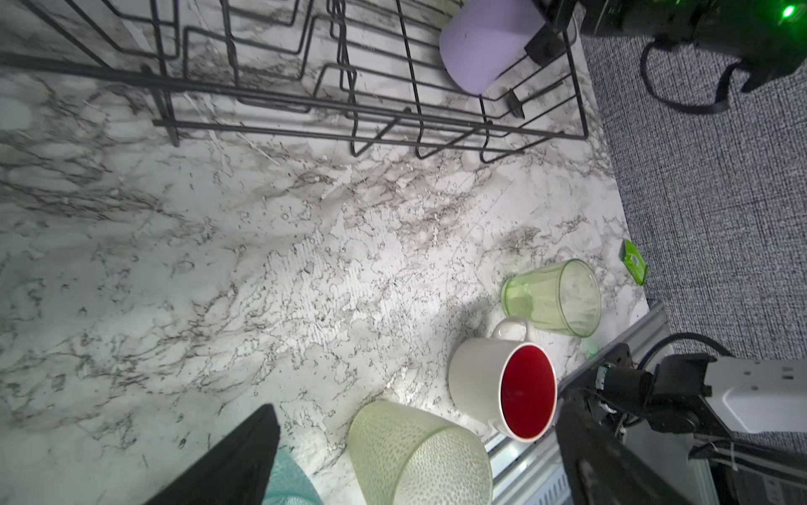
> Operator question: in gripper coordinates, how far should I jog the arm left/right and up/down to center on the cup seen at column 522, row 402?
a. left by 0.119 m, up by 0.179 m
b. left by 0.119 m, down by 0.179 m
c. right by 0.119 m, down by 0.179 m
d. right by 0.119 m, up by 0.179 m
c
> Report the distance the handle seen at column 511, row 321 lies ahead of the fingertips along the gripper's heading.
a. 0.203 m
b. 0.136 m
a
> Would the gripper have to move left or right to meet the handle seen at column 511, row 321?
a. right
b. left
a
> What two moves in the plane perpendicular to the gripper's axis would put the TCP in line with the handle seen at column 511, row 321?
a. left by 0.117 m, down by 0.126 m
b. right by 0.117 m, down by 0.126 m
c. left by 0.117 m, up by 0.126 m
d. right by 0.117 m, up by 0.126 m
b
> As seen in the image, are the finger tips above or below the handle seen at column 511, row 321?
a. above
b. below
b
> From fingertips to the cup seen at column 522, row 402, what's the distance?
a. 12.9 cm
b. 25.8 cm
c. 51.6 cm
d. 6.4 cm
b
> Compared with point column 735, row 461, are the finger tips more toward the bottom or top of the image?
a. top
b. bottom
a
